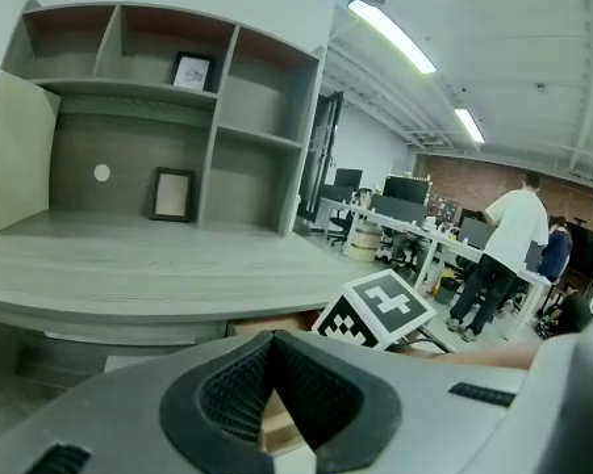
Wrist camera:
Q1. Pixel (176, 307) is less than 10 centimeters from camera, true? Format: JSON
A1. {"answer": false}

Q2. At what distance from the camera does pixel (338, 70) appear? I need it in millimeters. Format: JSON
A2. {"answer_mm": 2362}

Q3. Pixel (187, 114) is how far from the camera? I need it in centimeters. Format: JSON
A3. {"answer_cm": 43.0}

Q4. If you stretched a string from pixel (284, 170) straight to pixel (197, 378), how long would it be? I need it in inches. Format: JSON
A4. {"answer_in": 23.3}

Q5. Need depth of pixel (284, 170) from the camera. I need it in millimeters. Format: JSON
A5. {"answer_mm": 590}

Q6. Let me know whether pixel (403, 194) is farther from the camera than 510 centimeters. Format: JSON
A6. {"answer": false}

